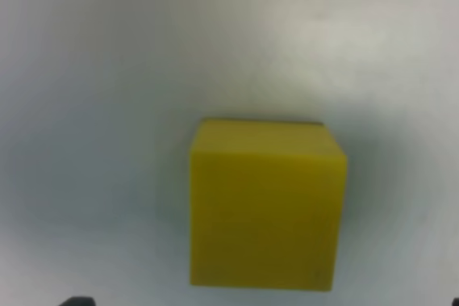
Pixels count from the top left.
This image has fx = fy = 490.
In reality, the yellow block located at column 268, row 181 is 4.0 cm wide.
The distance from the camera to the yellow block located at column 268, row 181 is 12.6 cm.
